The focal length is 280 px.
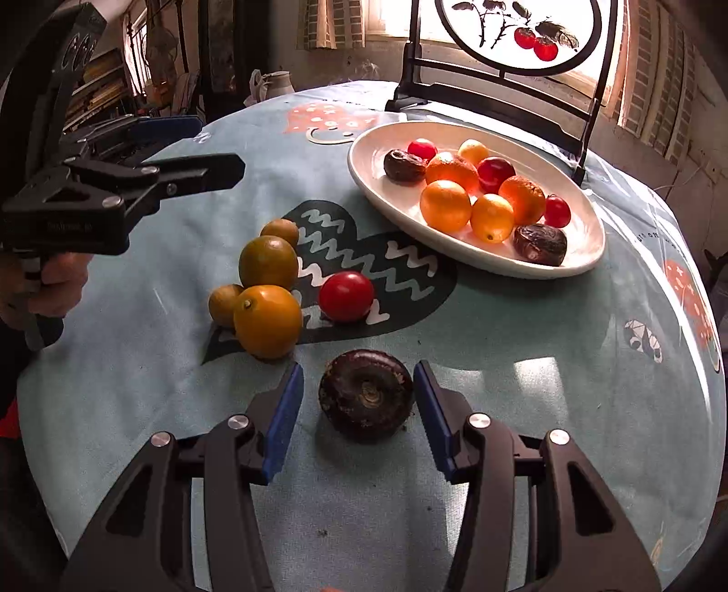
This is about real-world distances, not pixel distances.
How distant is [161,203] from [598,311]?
1.425 ft

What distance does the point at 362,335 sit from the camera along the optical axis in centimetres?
15.7

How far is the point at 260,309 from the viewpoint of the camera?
12.1 cm

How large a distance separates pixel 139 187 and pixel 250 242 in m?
0.084

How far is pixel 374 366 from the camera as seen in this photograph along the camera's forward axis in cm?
12.0

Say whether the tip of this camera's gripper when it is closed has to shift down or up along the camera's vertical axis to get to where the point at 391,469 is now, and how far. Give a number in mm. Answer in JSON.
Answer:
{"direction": "down", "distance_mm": 42}

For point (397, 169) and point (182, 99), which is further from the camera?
point (182, 99)

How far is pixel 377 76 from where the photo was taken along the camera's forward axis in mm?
893

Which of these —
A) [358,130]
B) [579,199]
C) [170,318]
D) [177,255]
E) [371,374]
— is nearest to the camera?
[371,374]

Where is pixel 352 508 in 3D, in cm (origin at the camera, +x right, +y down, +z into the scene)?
(-0.4, 9.4, 9.9)

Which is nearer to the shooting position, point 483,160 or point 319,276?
point 319,276

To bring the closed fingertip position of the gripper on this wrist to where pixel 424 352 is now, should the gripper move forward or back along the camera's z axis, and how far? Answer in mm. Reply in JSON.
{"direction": "forward", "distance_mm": 19}

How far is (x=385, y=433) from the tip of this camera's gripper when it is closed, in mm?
30

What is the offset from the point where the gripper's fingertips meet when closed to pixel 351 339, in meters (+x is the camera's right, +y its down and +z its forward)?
(-0.006, -0.013, 0.026)

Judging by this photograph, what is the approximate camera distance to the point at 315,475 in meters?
0.109

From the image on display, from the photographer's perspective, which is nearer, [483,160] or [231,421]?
[231,421]

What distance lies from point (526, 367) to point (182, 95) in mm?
2151

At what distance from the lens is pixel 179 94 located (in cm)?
120.4

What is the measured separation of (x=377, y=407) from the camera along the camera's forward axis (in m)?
0.113

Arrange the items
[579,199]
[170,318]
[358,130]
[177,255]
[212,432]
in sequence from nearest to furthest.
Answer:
[212,432] → [170,318] → [177,255] → [579,199] → [358,130]

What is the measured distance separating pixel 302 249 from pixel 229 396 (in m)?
0.115

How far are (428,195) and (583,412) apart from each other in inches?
6.88

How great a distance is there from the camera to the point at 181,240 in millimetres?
207

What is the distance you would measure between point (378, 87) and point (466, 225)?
0.584m

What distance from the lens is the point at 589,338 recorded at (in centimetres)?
14.5

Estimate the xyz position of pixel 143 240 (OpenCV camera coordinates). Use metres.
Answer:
(-0.213, -0.056, 0.210)

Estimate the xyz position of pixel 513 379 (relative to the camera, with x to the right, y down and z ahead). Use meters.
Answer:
(0.084, 0.045, 0.133)
